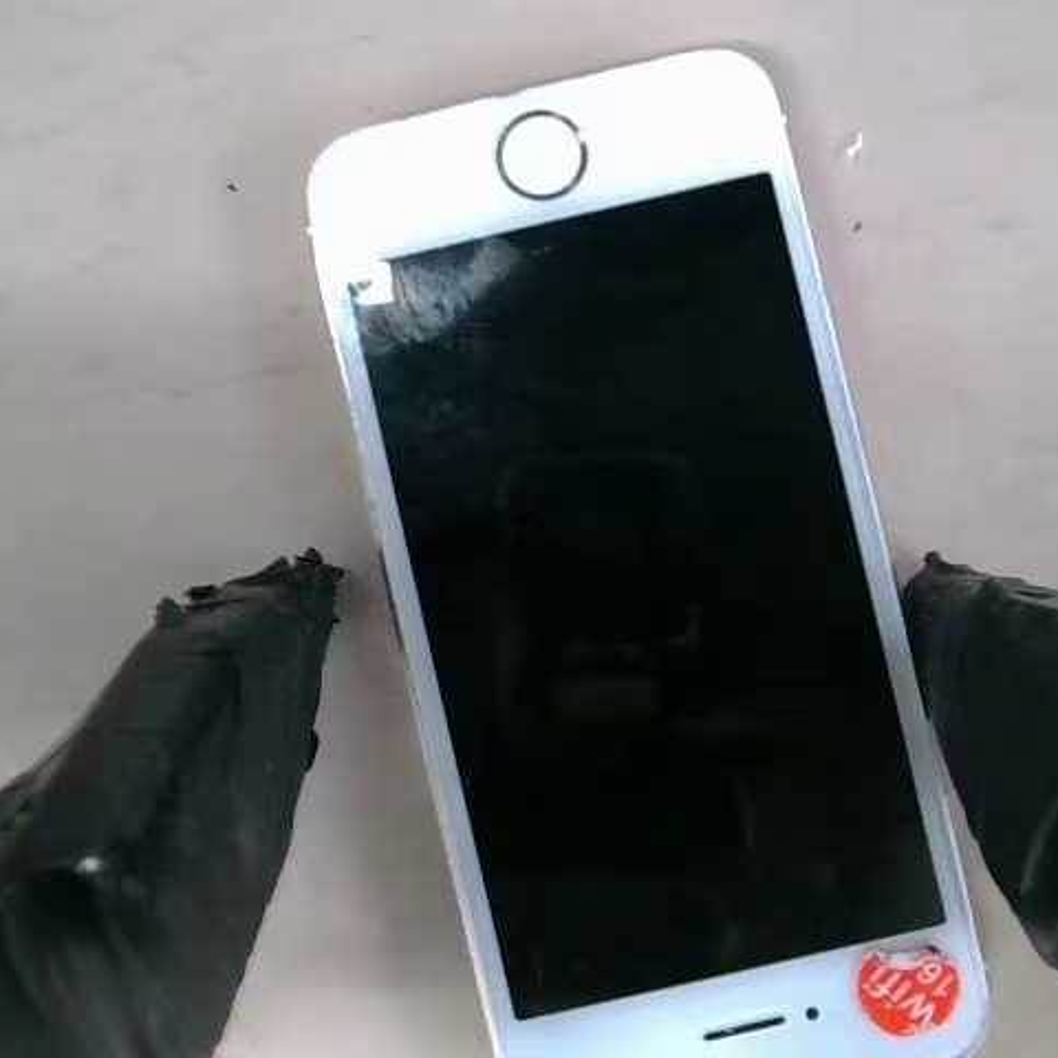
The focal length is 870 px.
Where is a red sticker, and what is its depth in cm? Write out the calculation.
Location: (909, 992)
Endpoints: (860, 995), (957, 995)
Apparent span = 957 − 860 = 97 px
Real span ≈ 1.1 cm
Depth = focal length × real span ÷ apparent span = 870 × 1.1 ÷ 97 = 9.9 cm
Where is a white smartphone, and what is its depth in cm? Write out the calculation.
Location: (684, 765)
Endpoints: (404, 649), (883, 540)
Apparent span = √((883 − 404)² + (649 − 540)²) = 491 px
Real span ≈ 5.5 cm
Depth = focal length × real span ÷ apparent span = 870 × 5.5 ÷ 491 = 9.7 cm
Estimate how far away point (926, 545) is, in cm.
10.0
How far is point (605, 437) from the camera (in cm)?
9.6
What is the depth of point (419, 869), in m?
0.098
